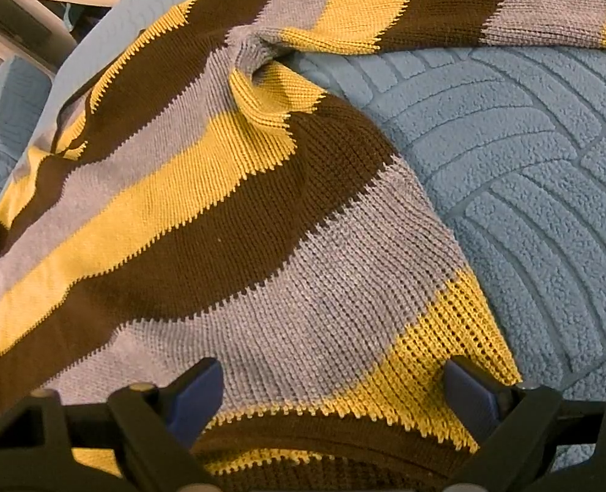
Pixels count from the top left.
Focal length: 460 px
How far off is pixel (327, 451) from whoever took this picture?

The depth is 12.9 centimeters.

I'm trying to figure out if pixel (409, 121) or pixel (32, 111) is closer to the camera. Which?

pixel (409, 121)

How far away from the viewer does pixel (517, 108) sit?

About 17.5 centimeters from the camera.

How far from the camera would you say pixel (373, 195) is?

Somewhere near 18.3 centimeters.

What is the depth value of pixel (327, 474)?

I'd estimate 12.5 centimeters.

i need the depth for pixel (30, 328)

It's about 30.5 centimeters away.

